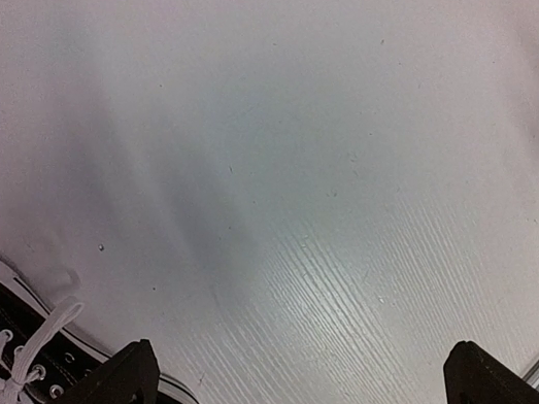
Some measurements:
The left/right gap between the gripper fingers and the shoe at (x=68, y=357) measures 154 mm left.
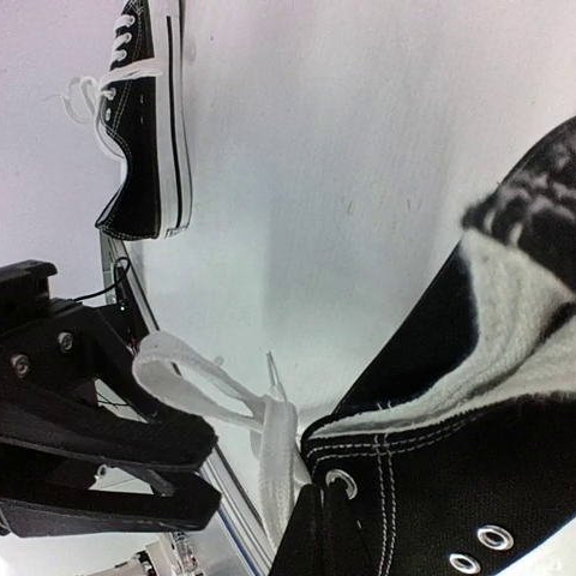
The left/right gap between the gripper fingers and the shoe at (x=135, y=101) measures 144 mm left.
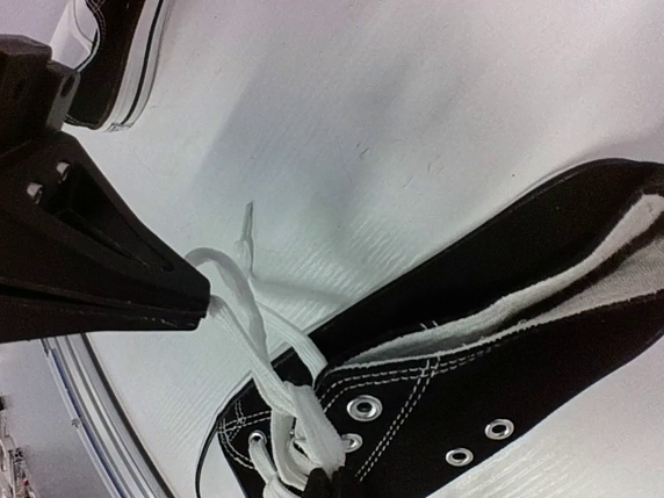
The left/right gap between the gripper fingers and the shoe at (x=108, y=40) measures 155 mm left.
